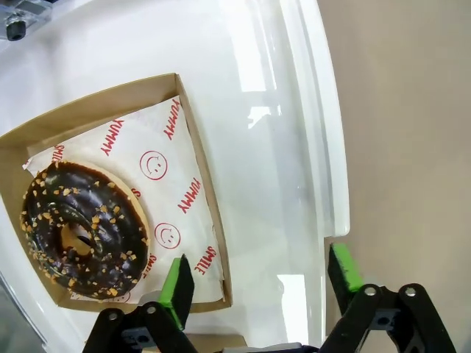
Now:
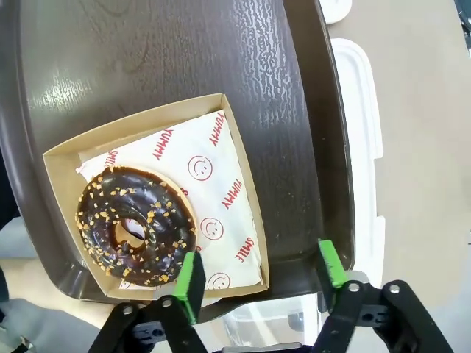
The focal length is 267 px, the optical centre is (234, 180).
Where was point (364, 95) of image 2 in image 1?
[298, 65]
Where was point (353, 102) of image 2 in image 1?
[270, 88]
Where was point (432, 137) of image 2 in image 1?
[459, 169]
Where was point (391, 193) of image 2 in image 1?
hidden
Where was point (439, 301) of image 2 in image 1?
out of view
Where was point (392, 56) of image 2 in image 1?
out of view
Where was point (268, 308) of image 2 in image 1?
out of view
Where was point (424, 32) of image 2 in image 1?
out of view
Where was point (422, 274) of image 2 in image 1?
out of view
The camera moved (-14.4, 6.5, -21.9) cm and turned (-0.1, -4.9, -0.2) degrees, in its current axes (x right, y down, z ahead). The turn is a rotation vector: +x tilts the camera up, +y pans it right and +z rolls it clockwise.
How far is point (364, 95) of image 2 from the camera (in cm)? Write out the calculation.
Same point in image 1: (298, 65)
Lens distortion: too large to triangulate
Estimated depth ≈ 33.8 cm
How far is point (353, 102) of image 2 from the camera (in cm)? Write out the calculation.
Same point in image 1: (270, 88)
Lens distortion: too large to triangulate
Estimated depth ≈ 35.5 cm
